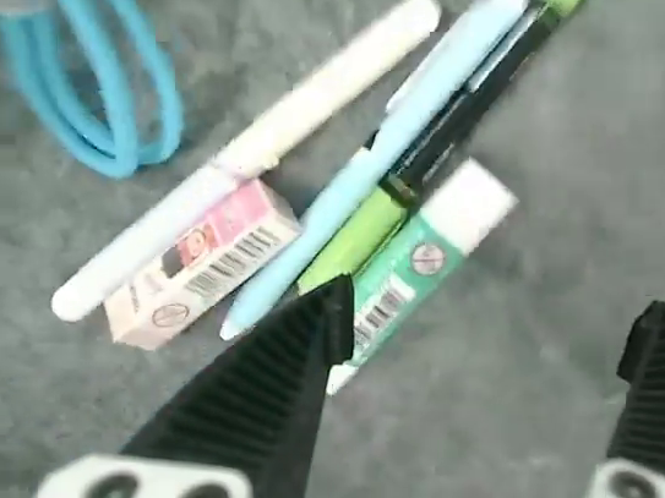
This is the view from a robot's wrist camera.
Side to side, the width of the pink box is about 2.1 cm.
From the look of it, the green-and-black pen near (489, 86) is 16.0 cm from the camera.
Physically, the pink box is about 6.0 cm in length.
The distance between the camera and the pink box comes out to 15.3 cm.
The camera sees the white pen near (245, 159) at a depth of 15.7 cm.
